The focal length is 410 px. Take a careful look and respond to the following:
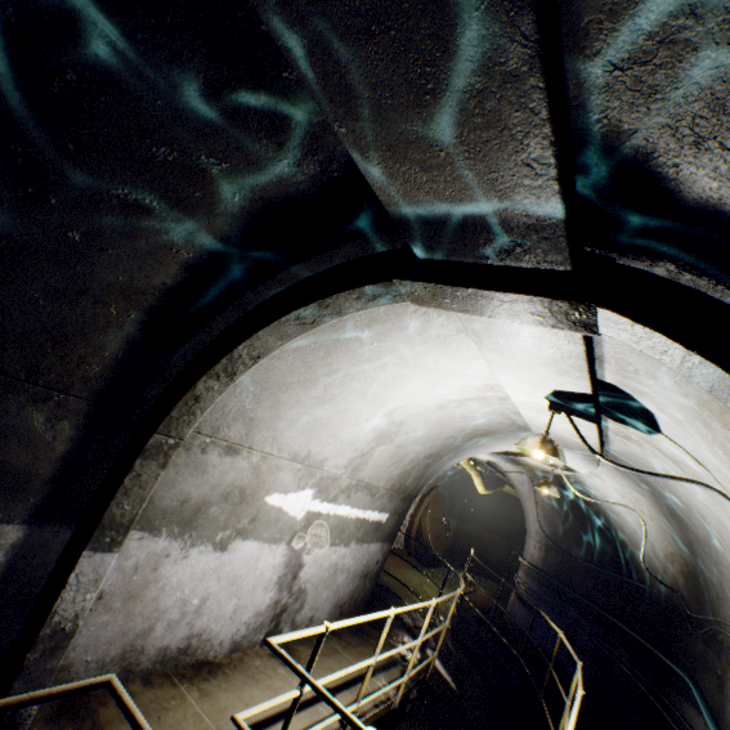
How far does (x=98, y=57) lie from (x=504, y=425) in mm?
5552

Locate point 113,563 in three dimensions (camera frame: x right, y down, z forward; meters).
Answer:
(-1.85, 1.47, 3.04)

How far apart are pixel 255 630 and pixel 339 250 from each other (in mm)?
4604

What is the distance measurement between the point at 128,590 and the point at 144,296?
8.31 ft

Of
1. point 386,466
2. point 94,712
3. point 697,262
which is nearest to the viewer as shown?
point 697,262

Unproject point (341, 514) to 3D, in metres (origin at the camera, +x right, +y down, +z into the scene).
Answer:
(-0.31, 2.06, 5.62)

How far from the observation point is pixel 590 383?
2989 mm

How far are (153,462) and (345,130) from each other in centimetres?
263

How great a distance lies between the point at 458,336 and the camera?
3418 millimetres

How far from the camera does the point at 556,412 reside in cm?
380

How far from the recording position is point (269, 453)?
165 inches

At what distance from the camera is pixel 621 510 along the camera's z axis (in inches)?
280

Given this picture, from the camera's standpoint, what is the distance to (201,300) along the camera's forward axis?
2740 mm

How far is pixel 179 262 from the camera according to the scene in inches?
97.3

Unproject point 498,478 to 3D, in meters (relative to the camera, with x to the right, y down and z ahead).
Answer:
(5.59, 4.74, 16.97)

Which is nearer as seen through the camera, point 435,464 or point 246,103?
point 246,103

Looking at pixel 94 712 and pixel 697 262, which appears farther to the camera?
pixel 94 712

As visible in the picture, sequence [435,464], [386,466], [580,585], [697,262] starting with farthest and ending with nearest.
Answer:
[580,585] > [435,464] > [386,466] > [697,262]

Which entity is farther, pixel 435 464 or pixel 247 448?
pixel 435 464

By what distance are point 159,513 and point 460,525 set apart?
1920cm

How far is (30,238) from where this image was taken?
210 cm

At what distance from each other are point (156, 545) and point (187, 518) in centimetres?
31

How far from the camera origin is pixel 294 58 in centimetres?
139
